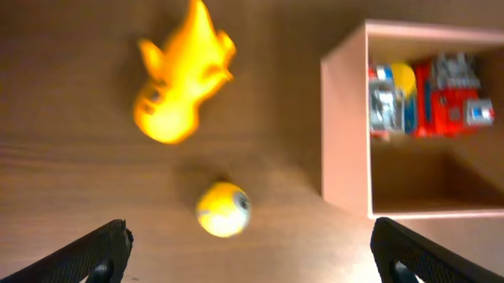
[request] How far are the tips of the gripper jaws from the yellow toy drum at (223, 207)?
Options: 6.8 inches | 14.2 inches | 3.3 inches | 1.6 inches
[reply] 6.8 inches
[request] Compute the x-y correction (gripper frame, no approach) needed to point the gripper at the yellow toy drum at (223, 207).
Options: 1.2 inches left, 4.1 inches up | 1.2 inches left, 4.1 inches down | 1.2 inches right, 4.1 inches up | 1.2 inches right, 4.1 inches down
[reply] 1.2 inches left, 4.1 inches down
